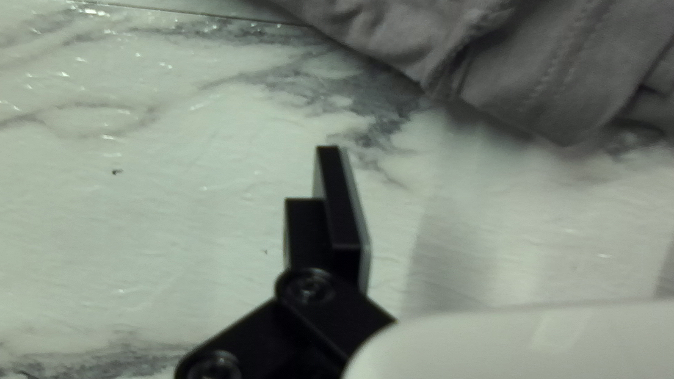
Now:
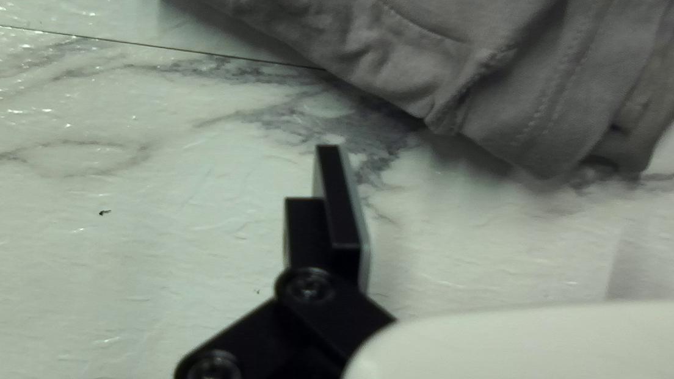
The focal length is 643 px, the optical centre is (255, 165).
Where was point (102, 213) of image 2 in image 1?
[115, 172]
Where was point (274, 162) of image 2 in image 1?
[279, 124]
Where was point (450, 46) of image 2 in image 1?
[444, 5]
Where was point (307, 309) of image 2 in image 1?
on the gripper
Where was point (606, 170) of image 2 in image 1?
[650, 135]
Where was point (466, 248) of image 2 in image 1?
[483, 216]
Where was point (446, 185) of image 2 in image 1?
[462, 149]
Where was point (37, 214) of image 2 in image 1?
[57, 172]
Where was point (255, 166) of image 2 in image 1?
[260, 128]
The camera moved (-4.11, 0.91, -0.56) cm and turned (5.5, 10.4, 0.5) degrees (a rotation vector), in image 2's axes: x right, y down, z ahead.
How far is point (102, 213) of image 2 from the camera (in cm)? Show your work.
Match in image 1: (115, 172)
Lens distortion: small
Corrected for the turn = (115, 172) rotated by (-5.5, -10.4, -0.5) degrees = (-15, 238)
Parallax in x = -15 - 102 = -117 px
Pixels from centre = -15 - 255 = -270 px
Depth = (focal length * move right - pixels from centre * move ahead) / parallax = (643 * (-4.11) - (-270) * (-0.56)) / (-117) = (-2642.73 - 151.2) / (-117) = -2793.93 / (-117) = 23.9 cm
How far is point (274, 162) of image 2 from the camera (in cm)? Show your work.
Match in image 1: (279, 124)
Lens distortion: small
Corrected for the turn = (279, 124) rotated by (-5.5, -10.4, -0.5) degrees = (161, 186)
Parallax in x = 161 - 274 = -113 px
Pixels from centre = 161 - 255 = -94 px
Depth = (focal length * move right - pixels from centre * move ahead) / parallax = (643 * (-4.11) - (-94) * (-0.56)) / (-113) = (-2642.73 - 52.64) / (-113) = -2695.37 / (-113) = 23.9 cm
